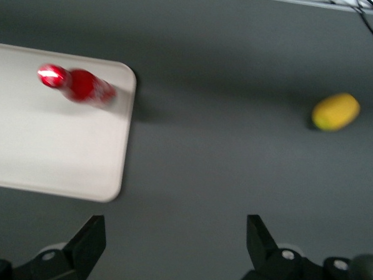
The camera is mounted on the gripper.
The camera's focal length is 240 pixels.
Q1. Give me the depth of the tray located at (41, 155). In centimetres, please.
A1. I'd say 46.7 centimetres.

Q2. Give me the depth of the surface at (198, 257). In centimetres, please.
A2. I'd say 48.2 centimetres.

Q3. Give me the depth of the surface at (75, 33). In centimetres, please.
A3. I'd say 45.7 centimetres.

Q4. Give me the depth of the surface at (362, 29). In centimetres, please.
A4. I'd say 46.9 centimetres.

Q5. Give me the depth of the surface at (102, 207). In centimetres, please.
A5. I'd say 47.4 centimetres.

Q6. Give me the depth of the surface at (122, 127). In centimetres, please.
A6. I'd say 46.7 centimetres.

